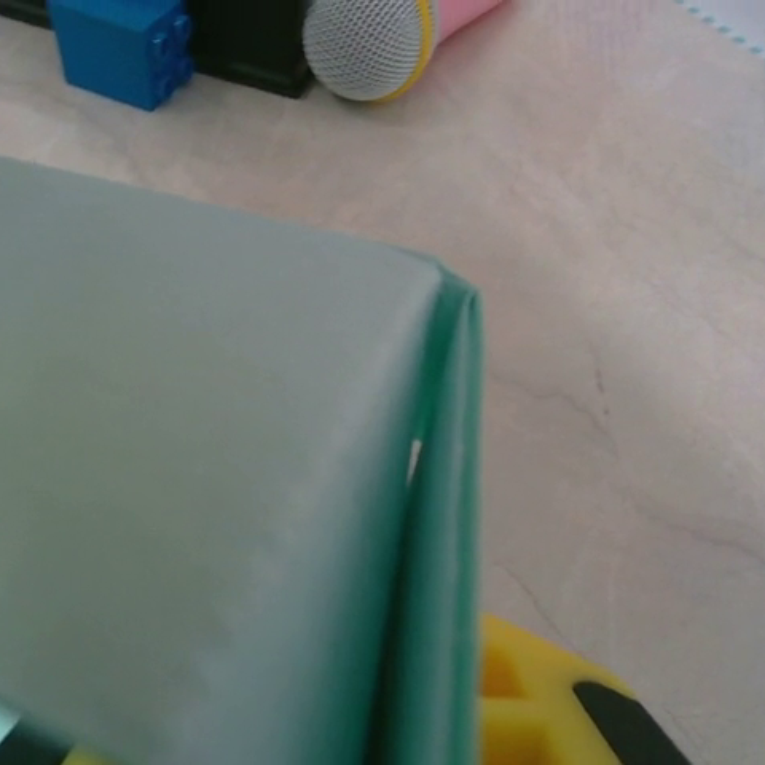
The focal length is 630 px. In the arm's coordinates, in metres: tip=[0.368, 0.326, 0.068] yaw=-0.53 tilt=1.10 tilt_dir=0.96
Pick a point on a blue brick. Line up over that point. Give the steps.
Blue brick: pixel (125, 48)
Where the gripper would land: (301, 693)
Offset right in the image ≈ -0.074 m
Offset up in the image ≈ 0.208 m
Image right, in the arm's axes = (cos(yaw), sin(yaw)) = (cos(-0.53), sin(-0.53)) = (0.863, -0.506)
Image up, in the arm's axes = (-sin(yaw), cos(yaw)) = (0.506, 0.863)
Move = offset right × image right + offset up × image up = -0.074 × (0.863, -0.506) + 0.208 × (0.506, 0.863) = (0.041, 0.217) m
Target = tip + move = (0.368, 0.326) + (0.041, 0.217) = (0.409, 0.543) m
Length of the move = √(0.041² + 0.217²) = 0.221 m
Lined up before moving (within 0.02 m)? 0.221 ≥ 0.02, so no
